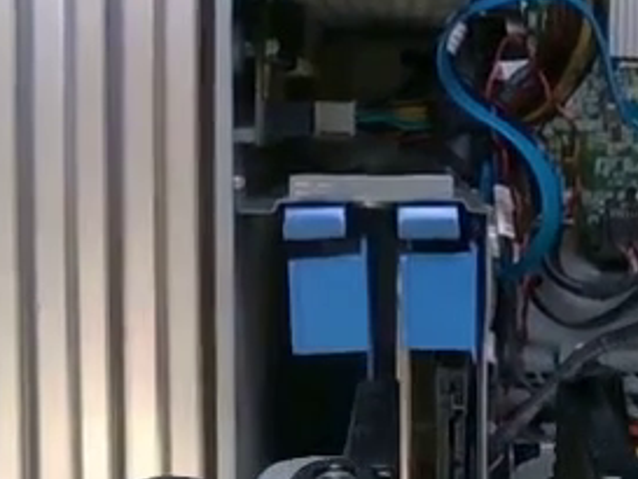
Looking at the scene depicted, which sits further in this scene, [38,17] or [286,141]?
[38,17]

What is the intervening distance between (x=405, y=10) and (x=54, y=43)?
181 millimetres

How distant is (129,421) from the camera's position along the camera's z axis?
42.0 centimetres

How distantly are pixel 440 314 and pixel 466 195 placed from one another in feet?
0.109

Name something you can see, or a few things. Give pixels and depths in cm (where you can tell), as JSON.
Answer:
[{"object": "blue cable", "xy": [543, 181]}, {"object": "disk", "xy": [442, 459], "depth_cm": 26.4}]

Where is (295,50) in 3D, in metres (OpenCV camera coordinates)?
(-0.007, -0.057, 0.278)

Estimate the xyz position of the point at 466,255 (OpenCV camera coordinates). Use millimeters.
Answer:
(40, 4, 250)

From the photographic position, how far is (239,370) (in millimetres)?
257

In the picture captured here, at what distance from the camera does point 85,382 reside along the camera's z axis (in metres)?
0.419

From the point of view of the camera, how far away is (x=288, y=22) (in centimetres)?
27.4

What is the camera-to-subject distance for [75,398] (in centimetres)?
42.2

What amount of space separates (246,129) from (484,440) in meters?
0.111

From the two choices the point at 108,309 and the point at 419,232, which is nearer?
the point at 419,232

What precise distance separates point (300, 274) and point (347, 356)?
3.4cm

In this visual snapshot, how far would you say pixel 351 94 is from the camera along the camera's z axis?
37.6 cm

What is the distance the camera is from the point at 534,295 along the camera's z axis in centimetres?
39.2

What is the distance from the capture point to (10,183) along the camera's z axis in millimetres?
410

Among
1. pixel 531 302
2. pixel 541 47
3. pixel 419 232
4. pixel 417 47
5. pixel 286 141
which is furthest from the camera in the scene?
pixel 531 302
